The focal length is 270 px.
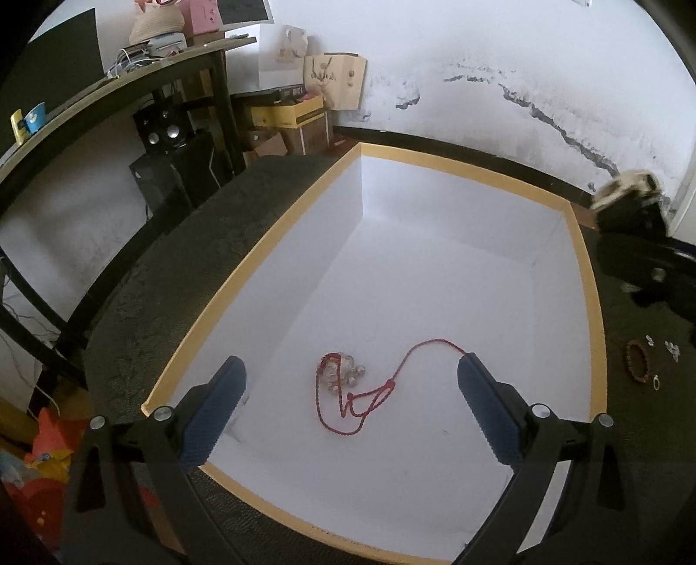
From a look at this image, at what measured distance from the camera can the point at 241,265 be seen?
15.8 centimetres

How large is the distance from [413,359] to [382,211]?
0.617 feet

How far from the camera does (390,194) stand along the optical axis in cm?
30.1

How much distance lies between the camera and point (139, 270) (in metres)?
0.311

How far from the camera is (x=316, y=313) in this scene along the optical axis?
256mm

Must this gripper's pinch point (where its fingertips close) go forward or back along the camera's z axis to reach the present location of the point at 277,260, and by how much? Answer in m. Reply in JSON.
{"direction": "forward", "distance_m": 0.065}

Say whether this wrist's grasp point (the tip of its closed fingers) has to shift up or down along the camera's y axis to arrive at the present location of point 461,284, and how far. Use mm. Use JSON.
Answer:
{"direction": "up", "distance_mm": 33}

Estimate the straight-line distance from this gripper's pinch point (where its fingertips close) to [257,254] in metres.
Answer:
0.090

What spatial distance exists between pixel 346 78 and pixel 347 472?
155.4 cm

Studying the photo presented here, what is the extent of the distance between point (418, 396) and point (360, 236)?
196 mm

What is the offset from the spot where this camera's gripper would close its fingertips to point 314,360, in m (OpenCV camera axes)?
(-0.030, 0.034, 0.096)

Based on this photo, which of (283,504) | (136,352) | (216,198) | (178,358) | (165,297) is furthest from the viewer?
(216,198)

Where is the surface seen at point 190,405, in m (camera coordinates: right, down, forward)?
(-0.051, 0.040, 0.068)

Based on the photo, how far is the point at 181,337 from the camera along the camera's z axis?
0.244 m

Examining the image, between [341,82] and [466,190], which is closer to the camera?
[466,190]

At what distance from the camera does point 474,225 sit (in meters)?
0.280

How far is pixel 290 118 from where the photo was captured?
1006mm

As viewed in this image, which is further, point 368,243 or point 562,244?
point 368,243

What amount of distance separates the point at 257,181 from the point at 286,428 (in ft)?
1.306

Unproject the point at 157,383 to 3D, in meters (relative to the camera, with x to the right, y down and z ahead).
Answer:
(-0.103, 0.055, 0.109)

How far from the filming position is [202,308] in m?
0.266

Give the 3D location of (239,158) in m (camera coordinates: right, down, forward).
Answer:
(-0.386, -0.435, 0.815)

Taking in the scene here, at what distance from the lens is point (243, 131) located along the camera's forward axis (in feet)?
3.635

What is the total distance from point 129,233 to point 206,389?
1.283 metres

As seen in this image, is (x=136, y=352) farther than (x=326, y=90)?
No

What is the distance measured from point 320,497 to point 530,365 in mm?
221

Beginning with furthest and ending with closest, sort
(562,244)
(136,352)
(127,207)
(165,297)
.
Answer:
(127,207) > (165,297) > (136,352) > (562,244)
